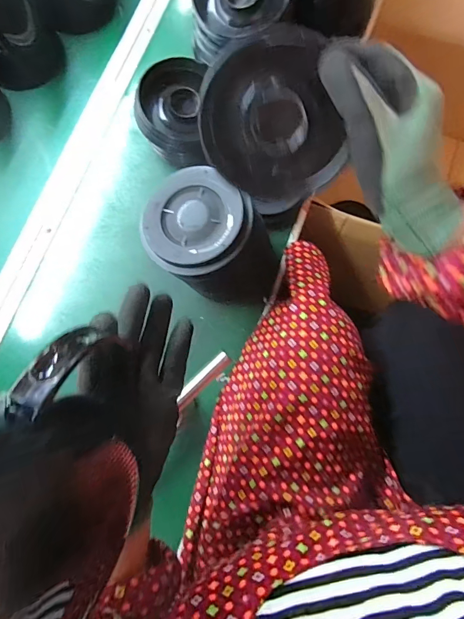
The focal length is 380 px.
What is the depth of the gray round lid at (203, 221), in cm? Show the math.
Edge pixels: (228, 182), (158, 265)
True span ≈ 11.5 cm
Span in the image = sqrt((228 - 158)^2 + (265 - 182)^2) = 109 px
Distance from the camera = focal length * true span / span in the image = 380 * 11.5 / 109 = 40.1 cm
